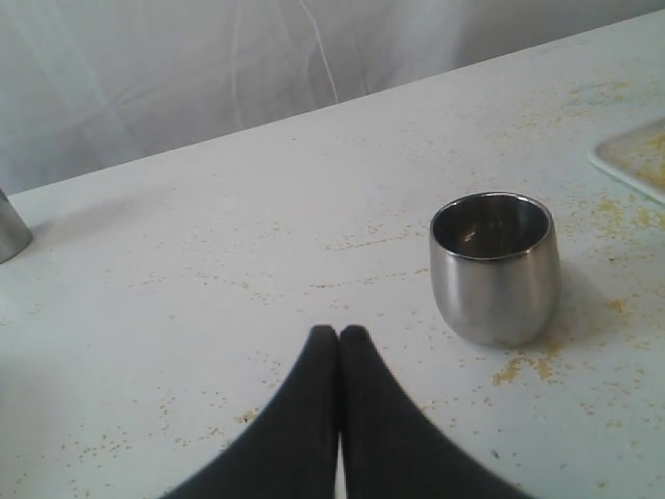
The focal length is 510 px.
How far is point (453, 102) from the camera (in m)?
0.629
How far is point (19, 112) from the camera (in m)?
0.765
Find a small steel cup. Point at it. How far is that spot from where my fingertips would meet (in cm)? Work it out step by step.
Where the fingertips would meet: at (338, 363), depth ~ 12.0 cm
Small steel cup: at (493, 239), depth ~ 32.4 cm
Ahead = object depth - fingertip depth = 32.4 - 12.0 = 20.4 cm
Right of the fingertips ~ 10.1 cm
Down from the fingertips ~ -2.4 cm
Distance = sqrt(ahead**2 + right**2 + down**2) = sqrt(20.4**2 + 10.1**2 + (-2.4)**2) = 22.9 cm
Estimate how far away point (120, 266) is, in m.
0.492
